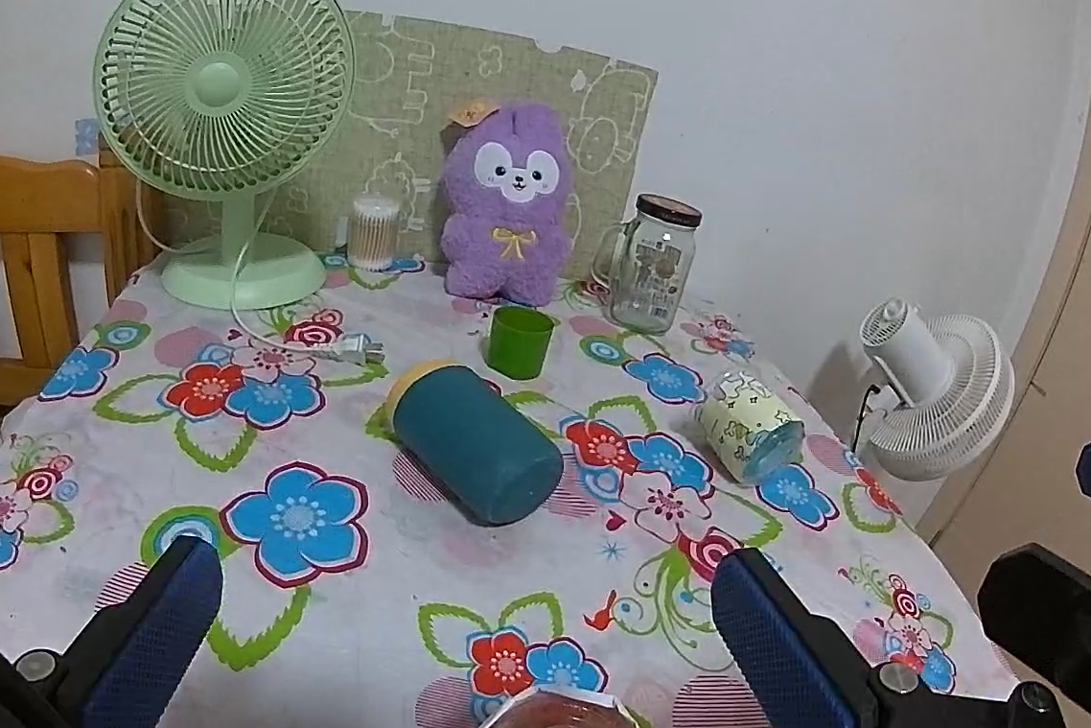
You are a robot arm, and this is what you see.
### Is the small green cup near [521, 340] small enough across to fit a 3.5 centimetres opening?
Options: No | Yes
No

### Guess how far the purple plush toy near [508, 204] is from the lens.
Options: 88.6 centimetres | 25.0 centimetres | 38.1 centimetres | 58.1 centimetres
58.1 centimetres

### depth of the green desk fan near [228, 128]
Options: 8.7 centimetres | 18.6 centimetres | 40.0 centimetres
40.0 centimetres

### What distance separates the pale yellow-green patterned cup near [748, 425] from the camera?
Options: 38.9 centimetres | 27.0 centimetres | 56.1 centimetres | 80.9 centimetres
38.9 centimetres

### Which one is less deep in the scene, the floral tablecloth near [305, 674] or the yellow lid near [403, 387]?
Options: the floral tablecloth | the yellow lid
the floral tablecloth

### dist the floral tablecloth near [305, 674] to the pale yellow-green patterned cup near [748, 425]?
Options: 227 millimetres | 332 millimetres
332 millimetres

